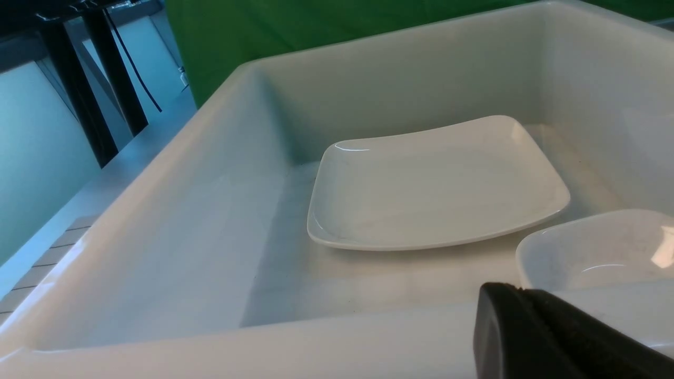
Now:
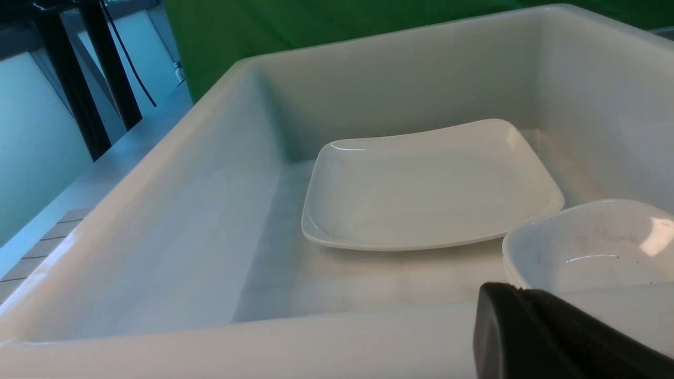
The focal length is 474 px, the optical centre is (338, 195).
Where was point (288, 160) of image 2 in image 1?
[293, 162]
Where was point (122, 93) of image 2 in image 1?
[127, 99]
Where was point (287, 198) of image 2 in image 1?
[293, 200]
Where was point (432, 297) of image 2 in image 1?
[438, 296]
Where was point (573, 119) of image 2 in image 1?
[577, 114]
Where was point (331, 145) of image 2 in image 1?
[336, 146]
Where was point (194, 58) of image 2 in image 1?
[196, 62]
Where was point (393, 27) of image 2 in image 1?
[394, 26]
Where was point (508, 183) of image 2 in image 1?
[513, 180]
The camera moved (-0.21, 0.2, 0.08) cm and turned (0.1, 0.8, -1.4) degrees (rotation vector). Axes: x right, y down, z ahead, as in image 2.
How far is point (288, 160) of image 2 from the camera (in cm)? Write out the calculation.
Match in image 1: (293, 162)
Lens distortion: small
Without the rotation = (293, 162) rotated by (-0.1, -0.8, 1.4) degrees = (287, 162)
Disparity in y = 162 - 160 = 2 px, too small to triangulate
Estimated depth ≈ 59.5 cm
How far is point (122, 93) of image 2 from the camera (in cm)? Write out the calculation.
Match in image 1: (127, 99)
Lens distortion: small
Without the rotation = (127, 99) rotated by (-0.1, -0.8, 1.4) degrees = (122, 94)
Disparity in y = 94 - 93 = 1 px, too small to triangulate
Estimated depth ≈ 86.5 cm
